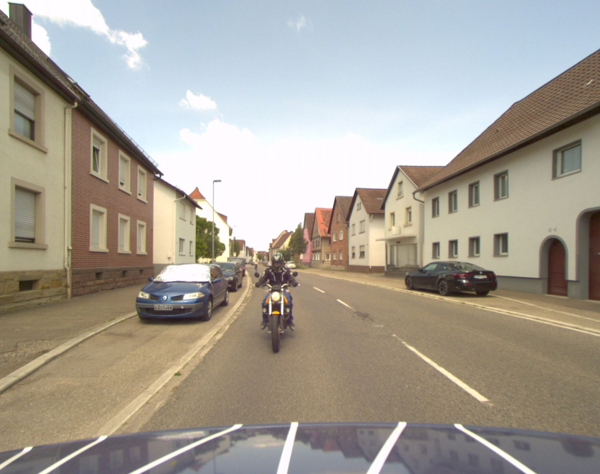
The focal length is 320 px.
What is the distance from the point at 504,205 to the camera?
14.5 metres

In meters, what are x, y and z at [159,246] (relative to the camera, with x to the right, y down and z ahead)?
(-10.86, 0.82, 24.41)

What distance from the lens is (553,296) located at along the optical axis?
1199 cm

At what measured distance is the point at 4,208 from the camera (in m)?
8.15

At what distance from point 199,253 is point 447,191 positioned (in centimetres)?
2355

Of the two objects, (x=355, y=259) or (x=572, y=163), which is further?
(x=355, y=259)

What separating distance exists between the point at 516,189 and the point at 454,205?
4.84m

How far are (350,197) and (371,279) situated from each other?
22718 millimetres

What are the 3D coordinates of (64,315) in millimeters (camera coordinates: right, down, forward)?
(-6403, 2154, 8388)

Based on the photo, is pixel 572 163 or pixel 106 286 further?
pixel 106 286

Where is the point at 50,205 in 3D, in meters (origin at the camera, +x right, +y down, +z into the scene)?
(-7.83, -0.96, 9.98)

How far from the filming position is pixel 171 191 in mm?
24849

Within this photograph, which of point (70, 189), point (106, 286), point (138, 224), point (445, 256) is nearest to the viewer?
point (70, 189)

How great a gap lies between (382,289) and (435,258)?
548 cm

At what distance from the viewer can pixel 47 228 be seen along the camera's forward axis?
32.3 ft

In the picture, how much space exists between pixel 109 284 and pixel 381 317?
11.6 meters

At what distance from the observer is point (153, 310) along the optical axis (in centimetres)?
708

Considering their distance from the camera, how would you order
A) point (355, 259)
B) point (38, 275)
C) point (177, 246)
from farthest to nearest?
point (355, 259) > point (177, 246) > point (38, 275)

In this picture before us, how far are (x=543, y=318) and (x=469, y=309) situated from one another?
2.08m

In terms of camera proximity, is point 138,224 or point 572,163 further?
point 138,224

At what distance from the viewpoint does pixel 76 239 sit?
11.3 meters

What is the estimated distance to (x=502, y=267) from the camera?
14327 mm

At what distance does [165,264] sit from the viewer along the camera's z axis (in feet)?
79.9
